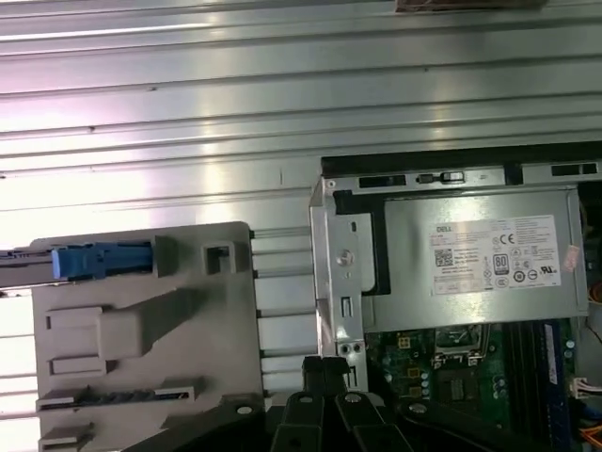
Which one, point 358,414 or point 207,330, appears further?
point 207,330

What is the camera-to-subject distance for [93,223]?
0.376 metres

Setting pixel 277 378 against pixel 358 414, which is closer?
pixel 358 414

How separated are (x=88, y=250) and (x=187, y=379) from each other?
0.188 metres

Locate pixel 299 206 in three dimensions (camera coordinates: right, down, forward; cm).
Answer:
(0.1, -2.4, 37.9)

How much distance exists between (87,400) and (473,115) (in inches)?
18.55

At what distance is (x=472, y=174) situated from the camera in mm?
212

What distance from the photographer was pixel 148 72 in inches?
15.13

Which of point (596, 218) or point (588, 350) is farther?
point (588, 350)

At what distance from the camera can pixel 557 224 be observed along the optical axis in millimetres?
221

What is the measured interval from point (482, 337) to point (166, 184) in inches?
13.61

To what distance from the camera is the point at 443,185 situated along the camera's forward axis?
0.695 feet

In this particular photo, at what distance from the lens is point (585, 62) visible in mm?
390

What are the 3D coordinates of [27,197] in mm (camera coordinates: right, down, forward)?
(-277, -34, 377)

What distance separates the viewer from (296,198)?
14.95 inches

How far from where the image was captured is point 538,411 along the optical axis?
0.349 m

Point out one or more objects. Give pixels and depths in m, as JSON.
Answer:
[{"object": "disk", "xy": [99, 261], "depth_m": 0.242}, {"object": "holder", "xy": [142, 320], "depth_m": 0.231}]

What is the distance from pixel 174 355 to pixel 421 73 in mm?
380
